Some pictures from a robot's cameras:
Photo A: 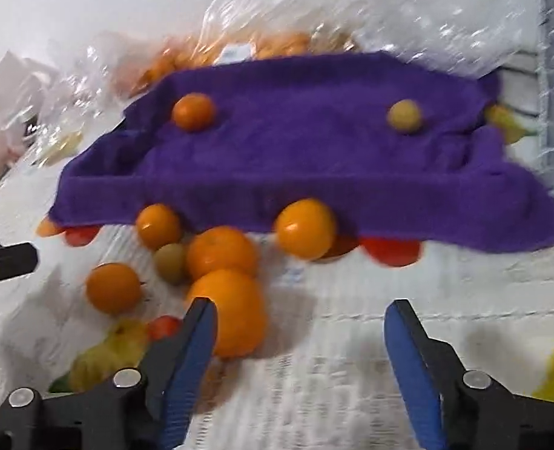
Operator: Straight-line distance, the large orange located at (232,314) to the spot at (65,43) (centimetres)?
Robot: 72.7 cm
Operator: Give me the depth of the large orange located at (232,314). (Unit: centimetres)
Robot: 16.4 cm
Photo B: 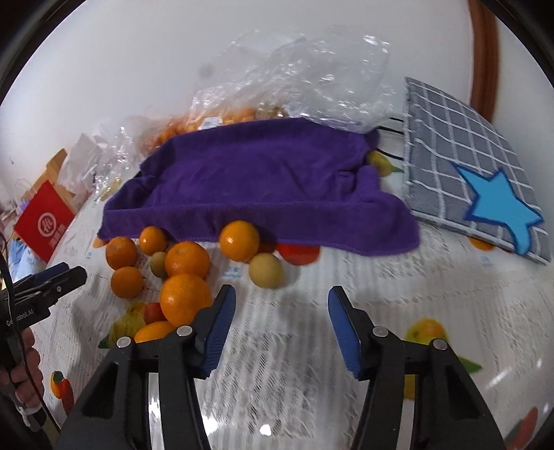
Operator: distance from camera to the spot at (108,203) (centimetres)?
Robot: 22.7 cm
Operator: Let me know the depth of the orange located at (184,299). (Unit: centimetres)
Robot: 12.8 cm
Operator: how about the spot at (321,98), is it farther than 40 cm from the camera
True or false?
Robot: False
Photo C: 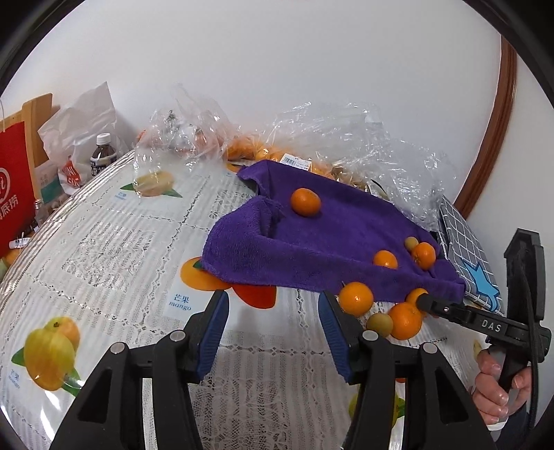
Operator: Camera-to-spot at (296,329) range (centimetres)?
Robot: 15.9 cm
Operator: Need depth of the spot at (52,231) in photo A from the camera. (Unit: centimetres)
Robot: 29.8 cm
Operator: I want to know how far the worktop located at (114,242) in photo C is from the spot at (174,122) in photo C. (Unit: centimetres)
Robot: 22.6 cm
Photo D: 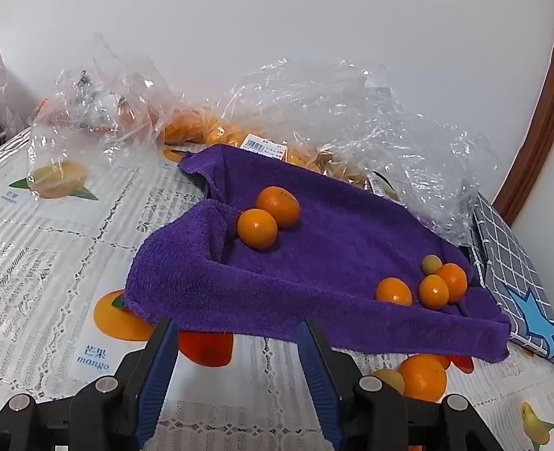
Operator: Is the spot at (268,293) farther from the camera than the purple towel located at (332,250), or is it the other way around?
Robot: The purple towel located at (332,250)
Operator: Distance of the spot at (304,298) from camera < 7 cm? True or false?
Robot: False
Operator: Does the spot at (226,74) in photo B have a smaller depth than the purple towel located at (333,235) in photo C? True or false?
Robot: False
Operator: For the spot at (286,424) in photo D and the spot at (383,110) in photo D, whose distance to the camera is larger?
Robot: The spot at (383,110) in photo D
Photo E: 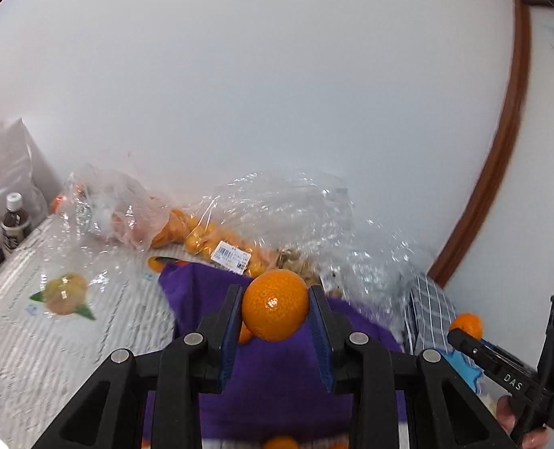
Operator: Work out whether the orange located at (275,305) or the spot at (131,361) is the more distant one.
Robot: The orange located at (275,305)
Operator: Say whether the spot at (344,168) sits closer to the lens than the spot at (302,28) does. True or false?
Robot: False
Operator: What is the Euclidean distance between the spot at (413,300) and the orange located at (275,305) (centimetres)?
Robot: 45.2 cm
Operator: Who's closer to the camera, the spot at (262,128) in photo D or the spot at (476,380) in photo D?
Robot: The spot at (476,380) in photo D
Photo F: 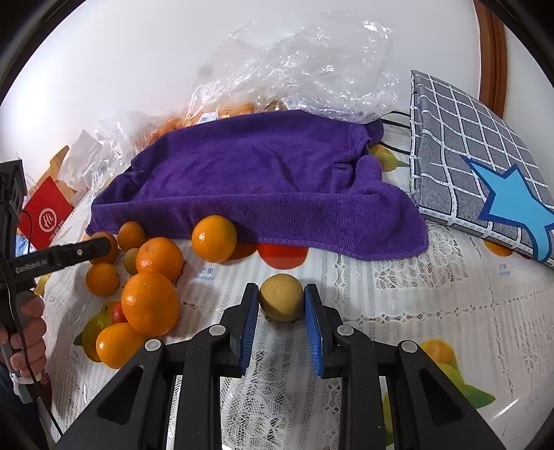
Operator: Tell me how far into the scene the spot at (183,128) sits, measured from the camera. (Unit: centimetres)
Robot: 31.5 cm
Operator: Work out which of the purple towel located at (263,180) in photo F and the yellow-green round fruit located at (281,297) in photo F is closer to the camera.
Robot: The yellow-green round fruit
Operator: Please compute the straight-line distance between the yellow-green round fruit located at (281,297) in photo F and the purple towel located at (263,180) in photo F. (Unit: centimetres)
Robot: 13.6 cm
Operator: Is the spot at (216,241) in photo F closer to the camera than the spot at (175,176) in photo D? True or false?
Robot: True
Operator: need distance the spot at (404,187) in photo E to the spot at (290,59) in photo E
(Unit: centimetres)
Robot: 38.8 cm
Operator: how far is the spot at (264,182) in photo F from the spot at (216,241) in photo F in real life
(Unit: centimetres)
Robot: 9.2 cm
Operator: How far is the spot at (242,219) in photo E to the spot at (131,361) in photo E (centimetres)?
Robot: 36.6 cm
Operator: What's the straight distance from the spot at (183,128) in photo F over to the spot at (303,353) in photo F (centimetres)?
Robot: 37.6 cm
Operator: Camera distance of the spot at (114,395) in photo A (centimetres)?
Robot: 7.1 cm
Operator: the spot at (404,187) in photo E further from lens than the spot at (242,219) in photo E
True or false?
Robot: True
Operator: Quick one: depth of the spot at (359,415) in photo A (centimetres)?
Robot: 14.8 cm
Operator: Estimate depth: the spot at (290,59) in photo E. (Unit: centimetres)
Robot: 38.1 cm
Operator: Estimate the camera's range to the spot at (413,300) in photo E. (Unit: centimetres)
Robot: 43.7 cm
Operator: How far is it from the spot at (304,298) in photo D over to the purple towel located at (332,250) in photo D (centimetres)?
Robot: 12.3 cm
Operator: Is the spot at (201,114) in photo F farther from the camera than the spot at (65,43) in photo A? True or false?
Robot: False
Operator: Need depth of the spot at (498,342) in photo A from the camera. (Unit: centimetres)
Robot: 15.3 cm
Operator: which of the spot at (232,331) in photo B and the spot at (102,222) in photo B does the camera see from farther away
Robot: The spot at (102,222) in photo B
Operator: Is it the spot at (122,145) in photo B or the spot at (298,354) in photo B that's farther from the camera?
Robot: The spot at (122,145) in photo B
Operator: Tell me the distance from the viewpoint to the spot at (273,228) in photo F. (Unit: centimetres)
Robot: 15.3 cm
